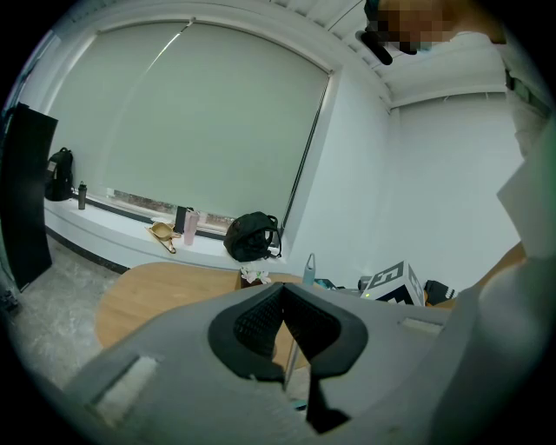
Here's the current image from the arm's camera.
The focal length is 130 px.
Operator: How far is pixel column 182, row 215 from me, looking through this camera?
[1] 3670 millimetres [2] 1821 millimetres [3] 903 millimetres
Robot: [3] 903 millimetres
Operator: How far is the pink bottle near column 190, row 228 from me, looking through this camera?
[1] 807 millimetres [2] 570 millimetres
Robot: [1] 807 millimetres
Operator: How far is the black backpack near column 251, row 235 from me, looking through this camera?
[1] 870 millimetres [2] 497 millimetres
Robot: [1] 870 millimetres
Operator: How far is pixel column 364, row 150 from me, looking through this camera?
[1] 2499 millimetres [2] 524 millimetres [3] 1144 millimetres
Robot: [3] 1144 millimetres
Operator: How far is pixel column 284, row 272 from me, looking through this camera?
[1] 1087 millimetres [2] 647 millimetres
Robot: [1] 1087 millimetres
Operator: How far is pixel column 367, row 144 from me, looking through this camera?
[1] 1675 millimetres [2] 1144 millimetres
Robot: [2] 1144 millimetres
